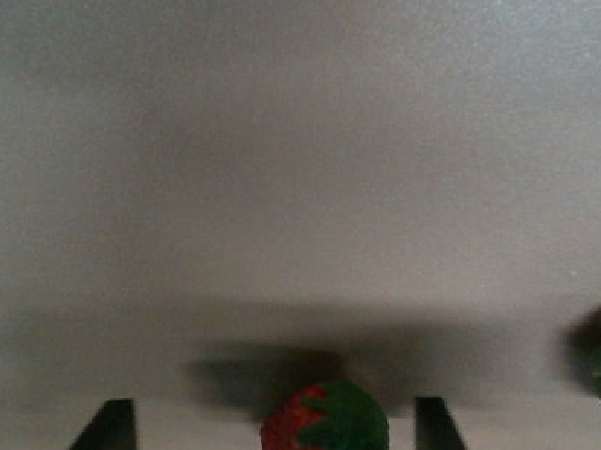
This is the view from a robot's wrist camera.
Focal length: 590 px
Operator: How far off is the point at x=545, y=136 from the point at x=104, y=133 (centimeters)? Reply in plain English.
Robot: 10.4cm
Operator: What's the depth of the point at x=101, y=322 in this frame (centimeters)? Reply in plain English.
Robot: The depth is 16.4cm.
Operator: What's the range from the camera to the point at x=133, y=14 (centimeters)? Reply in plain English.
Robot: That's 13.0cm.
